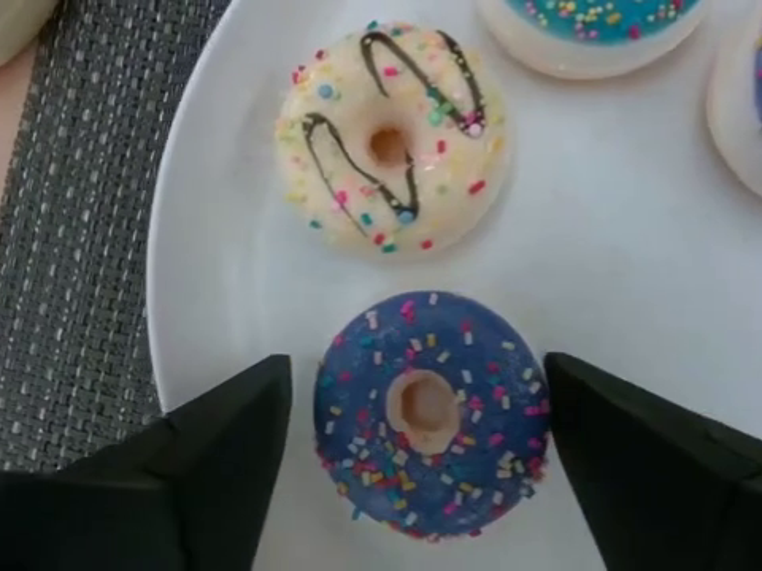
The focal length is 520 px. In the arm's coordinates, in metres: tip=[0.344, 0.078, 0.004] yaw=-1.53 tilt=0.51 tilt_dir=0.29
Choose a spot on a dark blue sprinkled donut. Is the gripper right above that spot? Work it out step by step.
Dark blue sprinkled donut: pixel (431, 408)
Spot straight below the gripper: (422, 380)
Offset right in the image ≈ 0.003 m
Offset up in the image ≈ -0.004 m
Image right, in the arm's axes = (cos(yaw), sin(yaw)) = (cos(-1.53), sin(-1.53)) = (0.041, -0.999)
Image up, in the arm's axes = (-sin(yaw), cos(yaw)) = (0.999, 0.041)
Move = offset right × image right + offset up × image up = 0.003 × (0.041, -0.999) + (-0.004) × (0.999, 0.041) = (-0.004, -0.003) m
Goal = tip + move = (0.344, 0.078) + (-0.004, -0.003) = (0.340, 0.075) m
Length of the move = √((-0.004)² + (-0.003)²) = 0.005 m
Lined up (within 0.02 m)? 0.005 < 0.02, so yes
